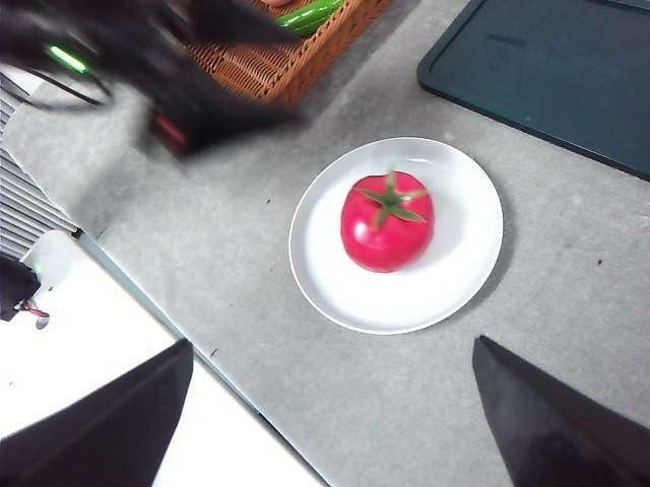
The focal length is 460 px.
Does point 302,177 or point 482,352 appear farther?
point 302,177

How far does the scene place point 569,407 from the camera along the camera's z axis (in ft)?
0.28

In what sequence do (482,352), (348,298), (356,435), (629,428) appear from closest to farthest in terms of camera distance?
(629,428), (482,352), (356,435), (348,298)

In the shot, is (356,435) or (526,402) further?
(356,435)

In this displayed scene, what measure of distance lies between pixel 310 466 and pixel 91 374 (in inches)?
9.61

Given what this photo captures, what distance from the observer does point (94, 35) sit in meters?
0.23

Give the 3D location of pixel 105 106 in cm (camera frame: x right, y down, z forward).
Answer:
(-31.3, -18.7, 63.2)

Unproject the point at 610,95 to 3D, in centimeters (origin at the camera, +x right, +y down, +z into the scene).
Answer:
(23.3, -12.3, 38.6)

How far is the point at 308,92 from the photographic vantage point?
51.2 centimetres

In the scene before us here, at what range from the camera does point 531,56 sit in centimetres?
42.9

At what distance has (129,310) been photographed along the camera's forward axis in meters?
0.47

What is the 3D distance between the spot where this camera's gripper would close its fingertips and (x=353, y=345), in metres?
0.26

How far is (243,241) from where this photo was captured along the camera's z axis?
1.513 feet

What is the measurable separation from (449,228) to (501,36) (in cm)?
21.0

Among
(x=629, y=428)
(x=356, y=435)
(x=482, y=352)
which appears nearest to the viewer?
(x=629, y=428)

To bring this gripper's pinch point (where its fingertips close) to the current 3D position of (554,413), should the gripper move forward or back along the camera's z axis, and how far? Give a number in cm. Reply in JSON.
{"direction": "back", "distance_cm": 3.9}

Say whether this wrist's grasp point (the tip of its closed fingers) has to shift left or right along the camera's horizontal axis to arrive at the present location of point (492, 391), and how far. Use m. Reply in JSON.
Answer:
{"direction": "right", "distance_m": 0.037}

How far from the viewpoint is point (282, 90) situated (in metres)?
0.46

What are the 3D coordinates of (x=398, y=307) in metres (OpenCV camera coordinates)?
(0.054, 0.054, 0.377)

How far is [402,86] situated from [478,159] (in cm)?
12.1

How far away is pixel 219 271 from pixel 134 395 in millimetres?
371

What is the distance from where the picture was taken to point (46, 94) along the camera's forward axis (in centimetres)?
69.6

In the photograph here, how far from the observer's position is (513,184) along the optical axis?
38.9 centimetres

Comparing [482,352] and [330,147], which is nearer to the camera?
[482,352]

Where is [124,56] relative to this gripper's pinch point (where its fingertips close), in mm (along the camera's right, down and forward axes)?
(-109, -126, 115)

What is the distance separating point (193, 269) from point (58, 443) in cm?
40.6

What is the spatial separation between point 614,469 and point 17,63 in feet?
1.03
